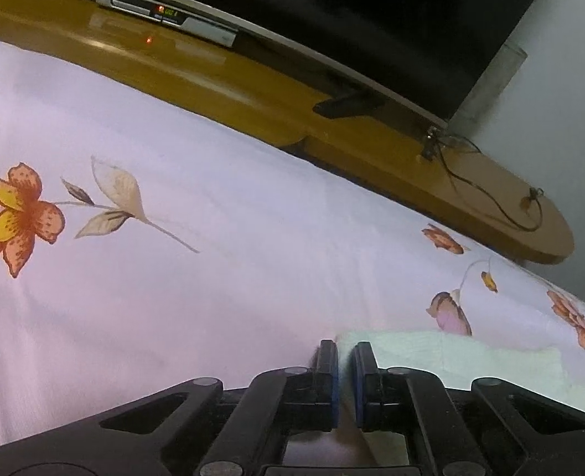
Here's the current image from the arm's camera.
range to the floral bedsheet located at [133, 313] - 12.5 centimetres
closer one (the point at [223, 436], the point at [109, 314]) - the point at [223, 436]
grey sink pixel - no grey sink in this image
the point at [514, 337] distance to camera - 21.7 centimetres
